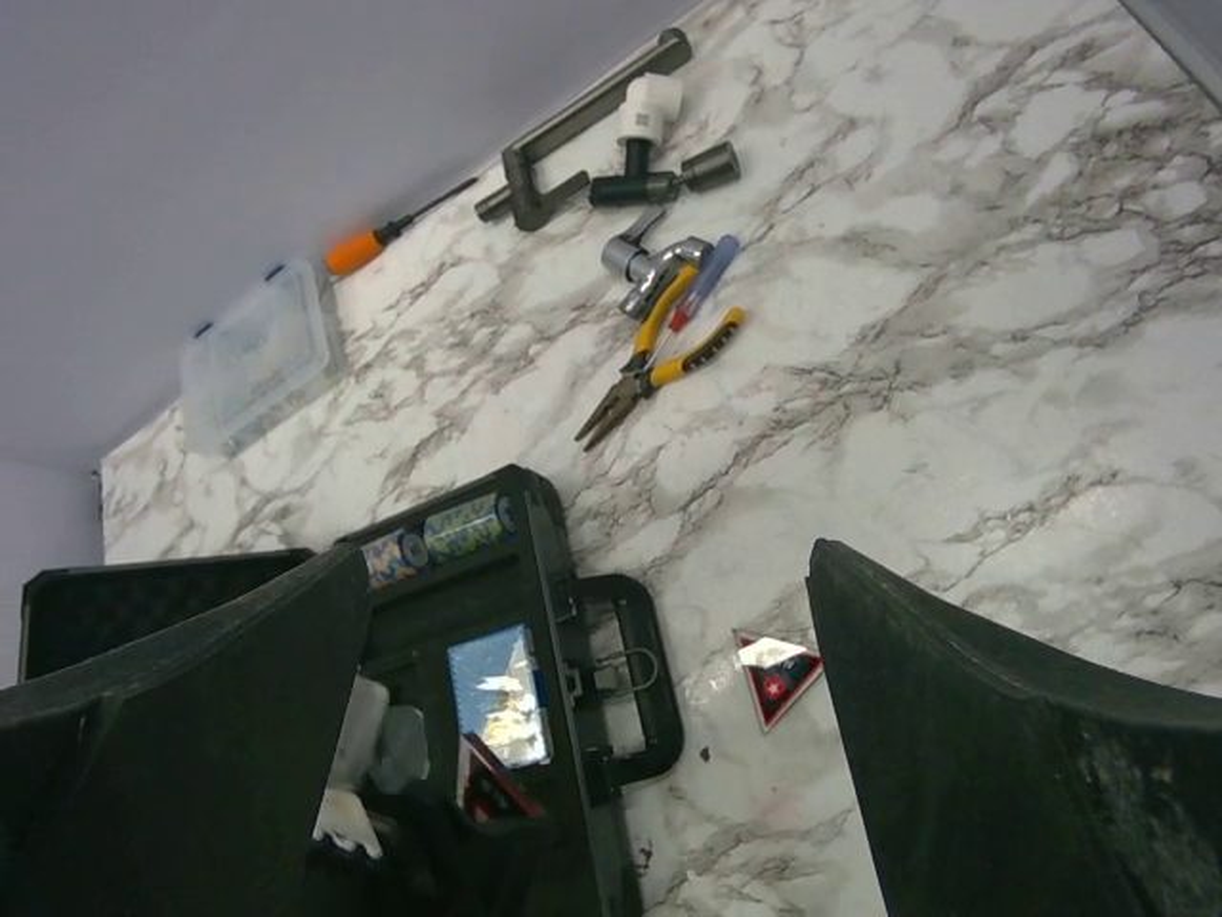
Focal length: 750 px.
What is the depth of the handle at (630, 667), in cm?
49.9
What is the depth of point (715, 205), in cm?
59.7
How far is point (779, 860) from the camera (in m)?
0.463
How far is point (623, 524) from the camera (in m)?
0.569
